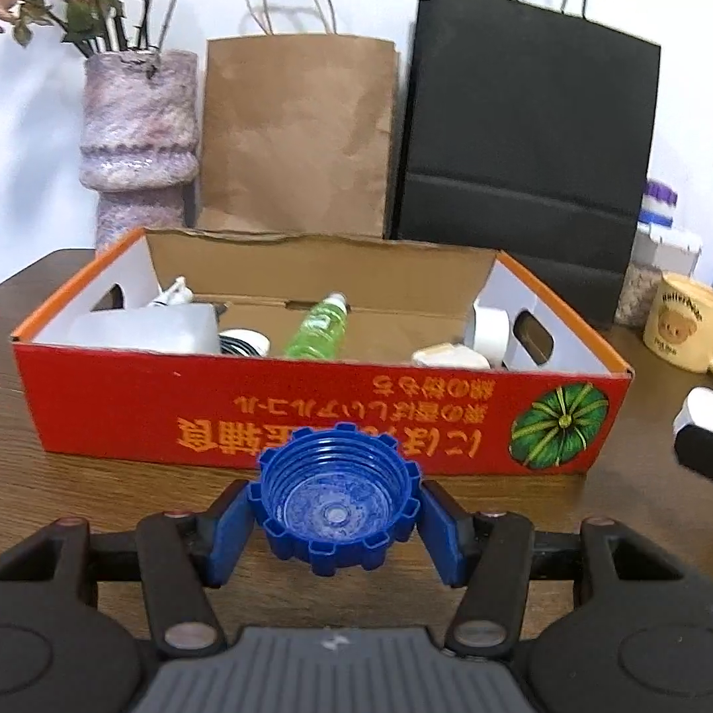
1. What would you say the width of the blue cap at x=331, y=497 is?
[a] 49 millimeters [b] 102 millimeters
a
2. How far would I have to move to get from the cardboard box at x=198, y=410 to the white tape roll at x=489, y=324 in a straight line?
[a] 394 millimeters [b] 226 millimeters
b
3. Estimate the distance from the camera to the blue cap at x=331, y=497.
[a] 154 millimeters [b] 39 millimeters [c] 97 millimeters [d] 61 millimeters
a
